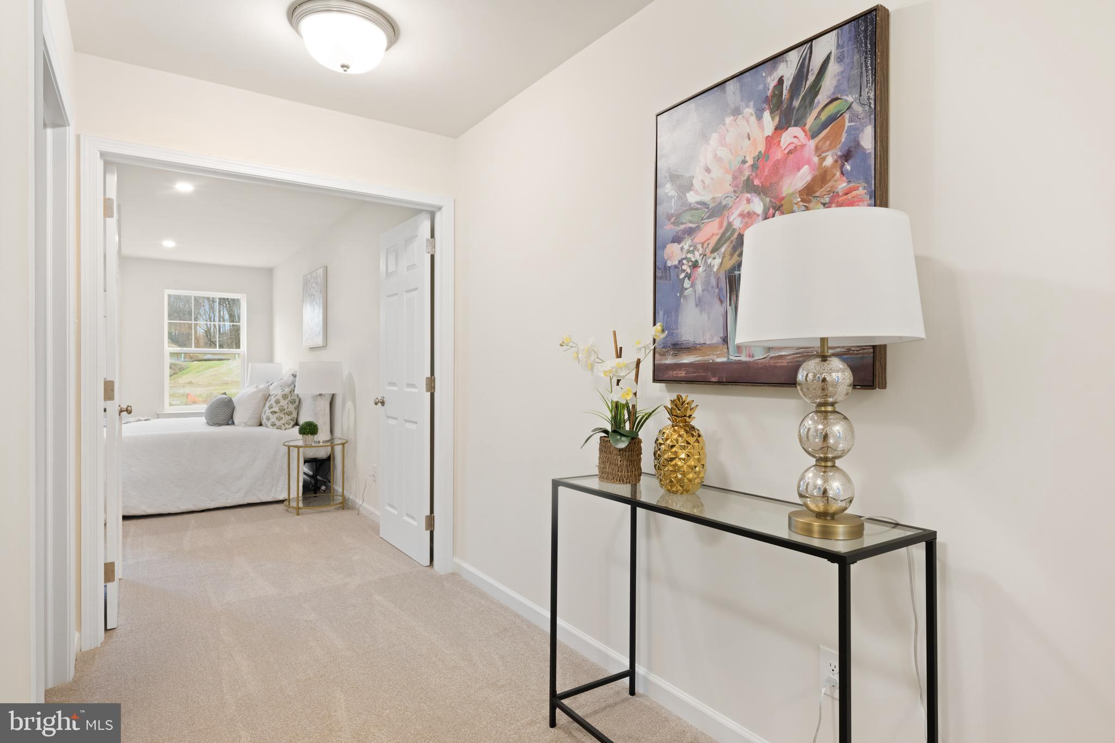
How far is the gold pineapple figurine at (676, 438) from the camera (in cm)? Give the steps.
Opposite edges: (679, 394), (679, 494)
True size: about 28.8 cm
Size in the image = 494 - 394 = 100 px
Focal length: about 590 px
Depth = focal length * true size / size in the image = 590 * 28.8 / 100 = 169.9 cm
